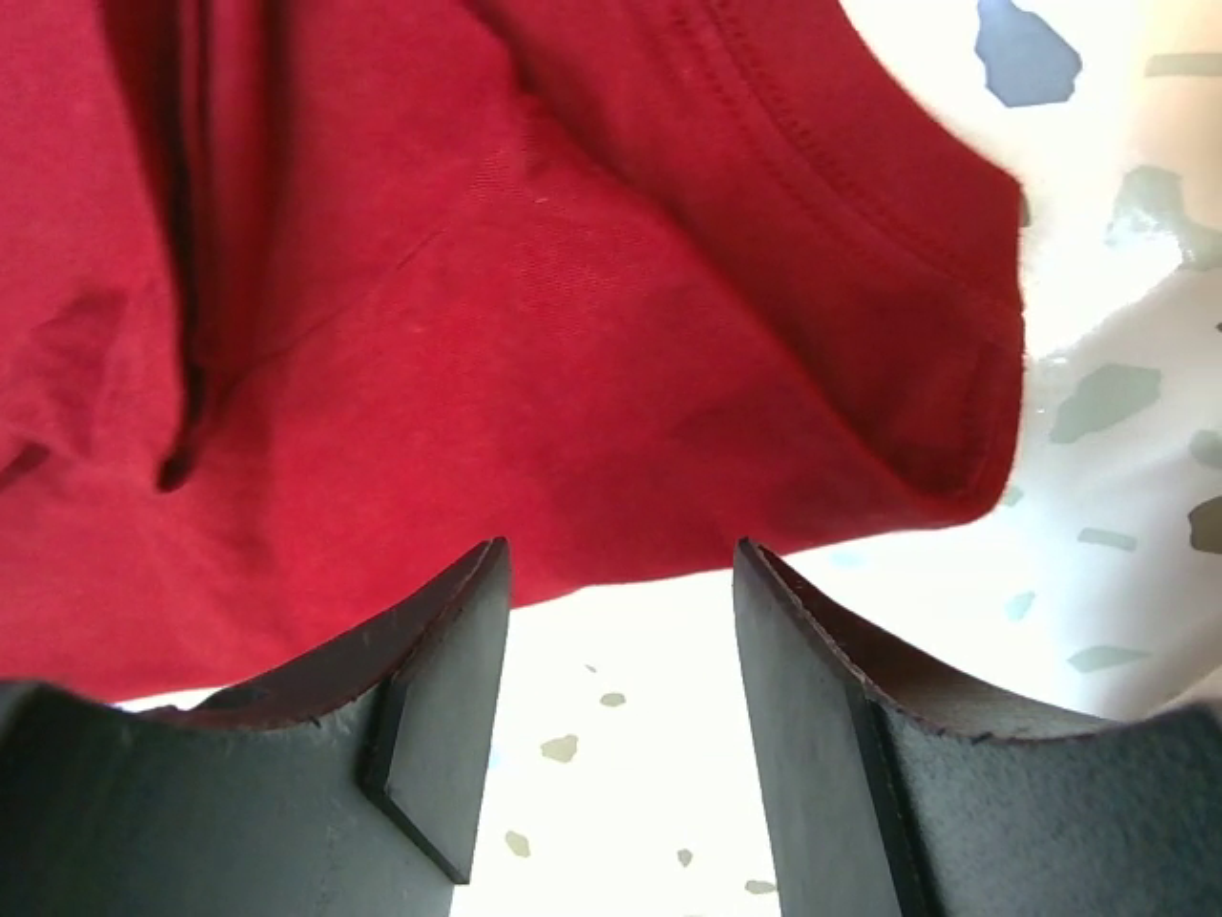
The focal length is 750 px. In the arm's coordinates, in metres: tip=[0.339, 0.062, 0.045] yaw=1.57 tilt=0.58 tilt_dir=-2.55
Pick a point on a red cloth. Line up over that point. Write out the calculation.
Red cloth: at (617, 285)
Where the gripper would land: (665, 498)
Gap right in the picture ≈ -0.009 m
Gap up in the picture ≈ 0.050 m
Picture right, in the arm's axes = (cos(yaw), sin(yaw)) = (cos(1.57), sin(1.57)) = (0.001, 1.000)
Picture up, in the arm's axes = (-sin(yaw), cos(yaw)) = (-1.000, 0.001)
Move = gap right * picture right + gap up * picture up = -0.009 * (0.001, 1.000) + 0.050 * (-1.000, 0.001) = (-0.050, -0.009) m
New position = tip + move = (0.339, 0.062) + (-0.050, -0.009) = (0.289, 0.053) m
Length of the move = sqrt((-0.050)^2 + (-0.009)^2) = 0.051 m
Lined up before the move (within 0.02 m)? 0.051 >= 0.02, so no
